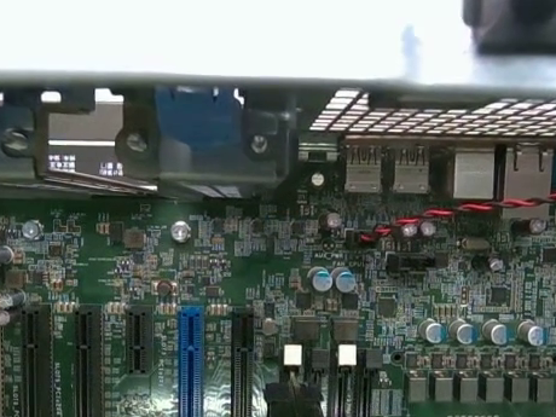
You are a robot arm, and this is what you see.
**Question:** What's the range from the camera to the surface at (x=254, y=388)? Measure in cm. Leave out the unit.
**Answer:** 19

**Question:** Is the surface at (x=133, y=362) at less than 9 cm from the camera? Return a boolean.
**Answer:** false

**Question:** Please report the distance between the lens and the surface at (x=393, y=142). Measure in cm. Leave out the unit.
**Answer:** 16

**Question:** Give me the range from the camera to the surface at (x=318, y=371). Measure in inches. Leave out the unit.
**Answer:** 7

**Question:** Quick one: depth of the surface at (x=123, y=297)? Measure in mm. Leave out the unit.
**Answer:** 188

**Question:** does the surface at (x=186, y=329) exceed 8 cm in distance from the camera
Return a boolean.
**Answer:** true

